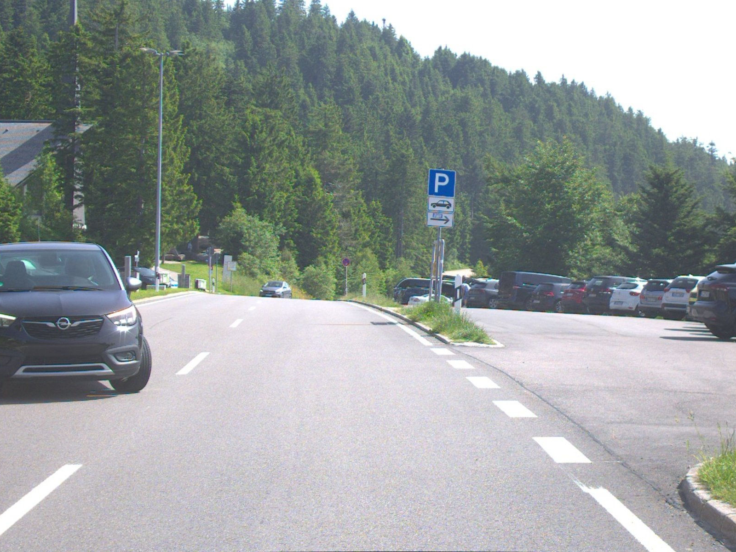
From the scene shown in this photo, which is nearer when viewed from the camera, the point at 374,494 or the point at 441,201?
the point at 374,494

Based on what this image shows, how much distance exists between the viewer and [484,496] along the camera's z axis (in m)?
9.71

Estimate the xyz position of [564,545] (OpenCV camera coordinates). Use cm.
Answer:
(102, 139, 818)

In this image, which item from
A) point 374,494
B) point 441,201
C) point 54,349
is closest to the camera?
point 374,494

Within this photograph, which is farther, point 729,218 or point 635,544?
point 729,218

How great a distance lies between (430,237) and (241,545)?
2634 centimetres

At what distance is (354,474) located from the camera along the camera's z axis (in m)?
10.8

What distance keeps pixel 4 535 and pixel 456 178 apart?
26.5 m

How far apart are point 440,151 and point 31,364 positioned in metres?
19.8

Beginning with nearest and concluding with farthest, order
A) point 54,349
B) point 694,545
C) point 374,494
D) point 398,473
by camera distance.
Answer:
1. point 694,545
2. point 374,494
3. point 398,473
4. point 54,349

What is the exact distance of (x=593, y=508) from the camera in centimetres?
932

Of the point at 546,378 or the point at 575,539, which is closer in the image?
the point at 575,539

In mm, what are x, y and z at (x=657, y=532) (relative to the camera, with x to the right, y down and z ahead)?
(1560, 1377, 8492)

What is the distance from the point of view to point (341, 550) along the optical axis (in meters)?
7.99

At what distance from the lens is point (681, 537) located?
8.36 m

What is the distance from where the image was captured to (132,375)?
1594 cm

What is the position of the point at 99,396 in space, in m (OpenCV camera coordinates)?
(-2.76, 1.23, 16.23)

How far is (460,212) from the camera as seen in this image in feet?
113

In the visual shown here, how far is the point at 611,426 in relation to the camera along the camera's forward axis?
13605 mm

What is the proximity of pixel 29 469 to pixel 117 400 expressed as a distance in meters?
4.90

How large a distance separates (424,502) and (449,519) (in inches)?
25.9

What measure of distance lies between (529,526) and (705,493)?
127 cm

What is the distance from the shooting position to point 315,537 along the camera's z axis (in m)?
8.38
